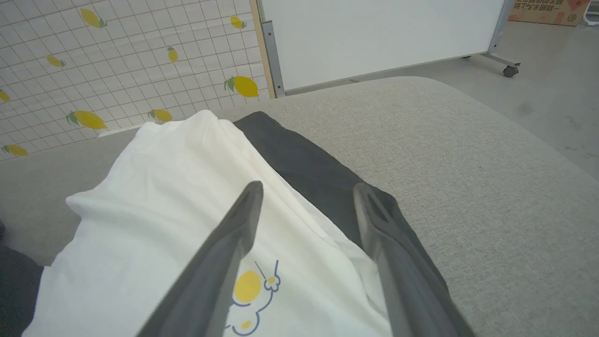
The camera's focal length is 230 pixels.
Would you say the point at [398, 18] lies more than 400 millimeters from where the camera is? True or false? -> true
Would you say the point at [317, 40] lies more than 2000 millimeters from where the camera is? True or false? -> false
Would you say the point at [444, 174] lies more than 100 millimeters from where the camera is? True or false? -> true
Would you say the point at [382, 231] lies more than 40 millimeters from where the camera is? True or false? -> true
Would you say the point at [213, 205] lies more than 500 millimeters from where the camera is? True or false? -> false
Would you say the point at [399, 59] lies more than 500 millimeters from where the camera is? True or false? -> true
